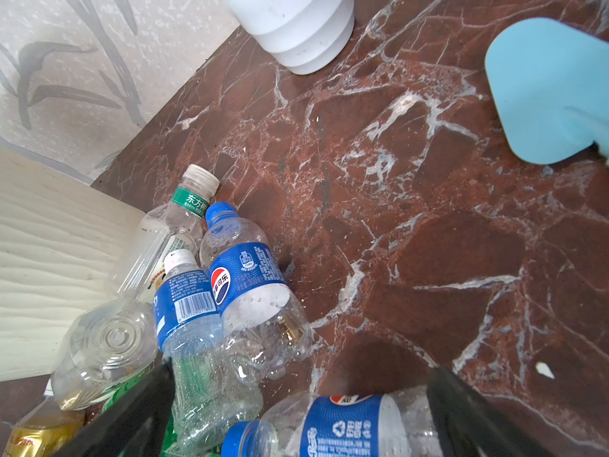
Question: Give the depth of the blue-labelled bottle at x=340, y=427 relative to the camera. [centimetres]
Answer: 12.8 centimetres

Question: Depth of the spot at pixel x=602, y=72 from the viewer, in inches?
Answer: 6.1 inches

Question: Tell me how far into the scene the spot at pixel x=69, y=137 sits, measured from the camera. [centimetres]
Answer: 50.0 centimetres

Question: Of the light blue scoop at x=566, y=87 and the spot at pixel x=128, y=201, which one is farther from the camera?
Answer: The spot at pixel x=128, y=201

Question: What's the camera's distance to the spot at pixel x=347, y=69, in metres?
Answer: 0.273 metres

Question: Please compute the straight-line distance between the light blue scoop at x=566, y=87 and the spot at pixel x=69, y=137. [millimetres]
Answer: 721 millimetres

